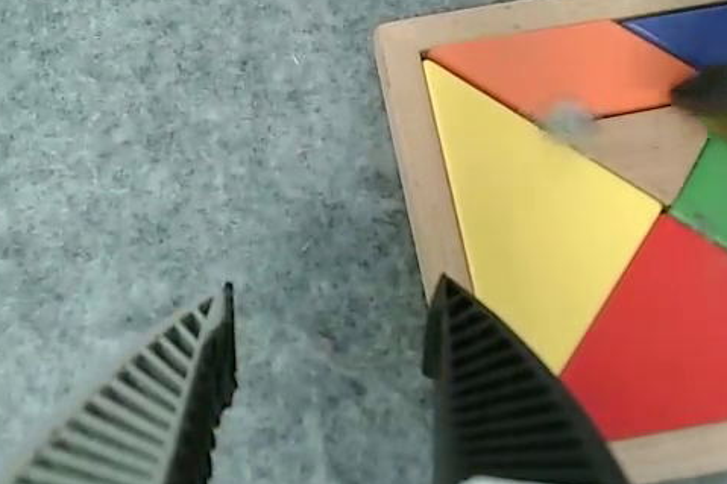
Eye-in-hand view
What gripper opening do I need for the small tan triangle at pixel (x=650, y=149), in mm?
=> roughly 23mm
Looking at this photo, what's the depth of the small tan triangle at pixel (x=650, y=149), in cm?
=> roughly 17.0cm
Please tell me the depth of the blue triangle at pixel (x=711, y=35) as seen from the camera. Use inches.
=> roughly 7.0in
